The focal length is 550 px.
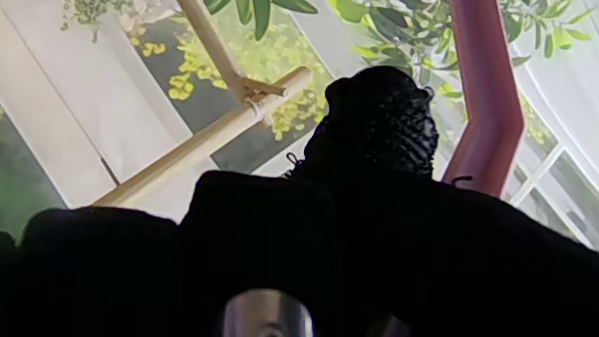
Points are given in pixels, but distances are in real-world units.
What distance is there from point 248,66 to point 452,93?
0.828 feet

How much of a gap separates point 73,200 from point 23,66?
13.0cm

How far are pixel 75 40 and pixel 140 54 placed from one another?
0.062 meters

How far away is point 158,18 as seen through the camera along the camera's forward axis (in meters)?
0.522

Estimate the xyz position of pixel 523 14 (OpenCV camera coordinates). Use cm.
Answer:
(27.3, -19.3, 71.5)

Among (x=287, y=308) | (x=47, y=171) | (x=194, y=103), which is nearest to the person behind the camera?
(x=287, y=308)

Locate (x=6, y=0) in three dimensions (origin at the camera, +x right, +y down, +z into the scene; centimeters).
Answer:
(-26.9, -15.4, 46.1)

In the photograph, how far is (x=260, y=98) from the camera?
0.357m

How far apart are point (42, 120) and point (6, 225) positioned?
0.095 m

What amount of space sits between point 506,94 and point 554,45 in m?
0.679

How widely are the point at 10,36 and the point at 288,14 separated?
28.9 centimetres

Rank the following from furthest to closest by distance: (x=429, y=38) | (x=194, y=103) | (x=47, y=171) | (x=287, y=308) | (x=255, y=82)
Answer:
(x=429, y=38) > (x=194, y=103) > (x=47, y=171) > (x=255, y=82) > (x=287, y=308)

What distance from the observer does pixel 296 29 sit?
1.958 ft

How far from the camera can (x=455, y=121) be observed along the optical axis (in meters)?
0.656

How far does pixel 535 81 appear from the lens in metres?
0.721

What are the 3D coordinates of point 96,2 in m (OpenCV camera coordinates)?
(-0.195, -0.160, 0.496)

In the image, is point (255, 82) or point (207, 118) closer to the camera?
point (255, 82)

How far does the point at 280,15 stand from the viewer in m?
0.591

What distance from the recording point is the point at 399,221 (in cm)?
8.7

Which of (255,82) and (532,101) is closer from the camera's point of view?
(255,82)

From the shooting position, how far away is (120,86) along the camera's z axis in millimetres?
494

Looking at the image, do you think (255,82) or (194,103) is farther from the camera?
(194,103)

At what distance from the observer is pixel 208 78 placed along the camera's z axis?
53.6 centimetres
